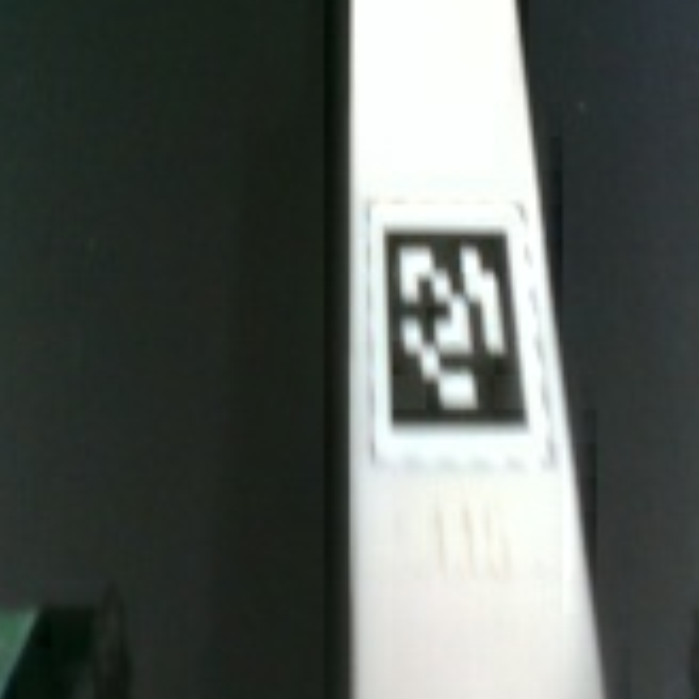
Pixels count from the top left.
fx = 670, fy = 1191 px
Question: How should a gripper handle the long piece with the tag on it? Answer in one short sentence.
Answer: Grip it by its side edges and avoid covering or scraping the tag.

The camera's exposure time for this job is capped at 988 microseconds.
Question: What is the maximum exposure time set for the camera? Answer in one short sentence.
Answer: The maximum exposure time is 988 microseconds.

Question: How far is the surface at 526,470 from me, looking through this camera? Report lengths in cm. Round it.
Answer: 9

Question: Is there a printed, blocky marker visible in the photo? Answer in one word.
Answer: Yes

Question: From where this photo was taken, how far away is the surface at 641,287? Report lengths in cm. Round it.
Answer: 14

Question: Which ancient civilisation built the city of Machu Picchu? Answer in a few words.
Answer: The Inca civilisation

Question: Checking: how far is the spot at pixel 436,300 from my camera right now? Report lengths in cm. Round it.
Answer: 10

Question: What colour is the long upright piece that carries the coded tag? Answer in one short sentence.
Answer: The long upright piece is white.

